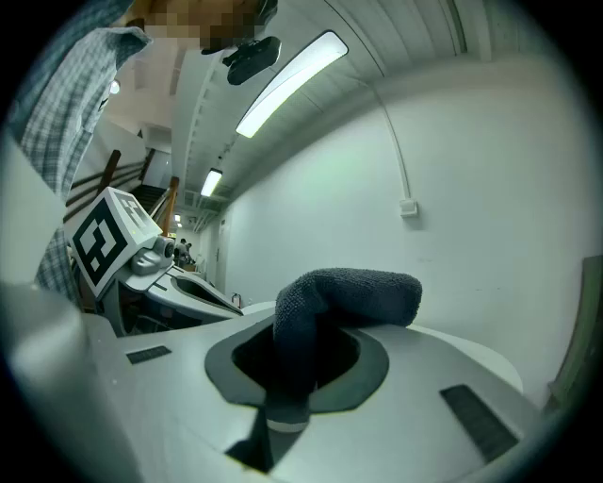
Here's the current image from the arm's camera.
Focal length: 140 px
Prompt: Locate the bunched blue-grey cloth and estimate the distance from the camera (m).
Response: (350, 293), 0.070 m

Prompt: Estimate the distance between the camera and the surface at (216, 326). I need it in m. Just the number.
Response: 0.061

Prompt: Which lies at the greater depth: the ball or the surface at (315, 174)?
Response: Not visible.

